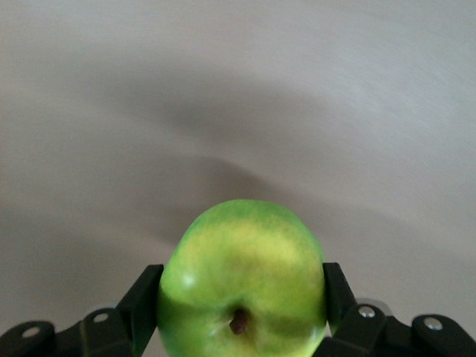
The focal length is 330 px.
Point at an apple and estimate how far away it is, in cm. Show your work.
Location: (241, 293)
Edges: (161, 278), (323, 278)
Span in pixels = 323 - 161 = 162 px
Real span: about 6.8 cm
Depth = focal length * real span / span in pixels = 330 * 6.8 / 162 = 13.9 cm
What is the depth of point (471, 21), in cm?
21.5
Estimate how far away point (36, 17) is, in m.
0.249
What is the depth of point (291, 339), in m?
0.127
